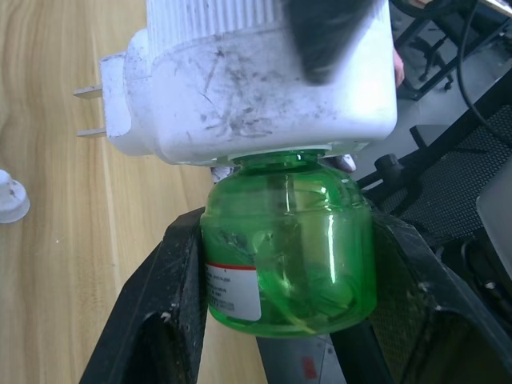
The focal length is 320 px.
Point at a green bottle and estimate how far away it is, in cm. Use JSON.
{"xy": [286, 222], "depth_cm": 6.6}
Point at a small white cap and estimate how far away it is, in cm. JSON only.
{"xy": [14, 203], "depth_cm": 21.0}
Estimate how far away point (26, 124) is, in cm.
25.8
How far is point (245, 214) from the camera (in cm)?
6.9
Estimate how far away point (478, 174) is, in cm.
45.3
